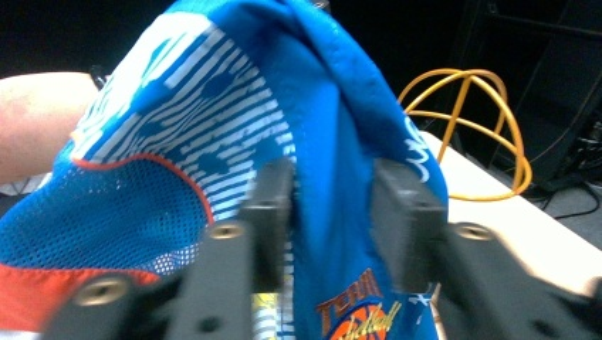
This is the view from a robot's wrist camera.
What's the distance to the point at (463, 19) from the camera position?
1.240 metres

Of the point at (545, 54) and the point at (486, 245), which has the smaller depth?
The point at (486, 245)

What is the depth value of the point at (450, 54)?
1.349 metres

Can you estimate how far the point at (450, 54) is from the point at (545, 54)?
0.337 metres

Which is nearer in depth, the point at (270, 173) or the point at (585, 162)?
The point at (270, 173)

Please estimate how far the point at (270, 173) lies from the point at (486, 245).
0.057 metres

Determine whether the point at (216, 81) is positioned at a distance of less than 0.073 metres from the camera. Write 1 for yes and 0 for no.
0

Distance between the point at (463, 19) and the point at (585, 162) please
0.988 metres

